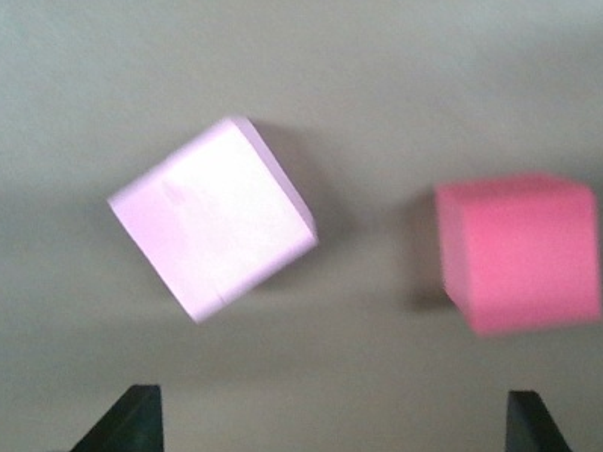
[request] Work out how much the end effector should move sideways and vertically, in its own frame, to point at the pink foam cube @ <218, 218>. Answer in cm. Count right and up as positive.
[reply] (-5.2, 4.7)
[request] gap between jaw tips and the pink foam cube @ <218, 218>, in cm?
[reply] 10.6
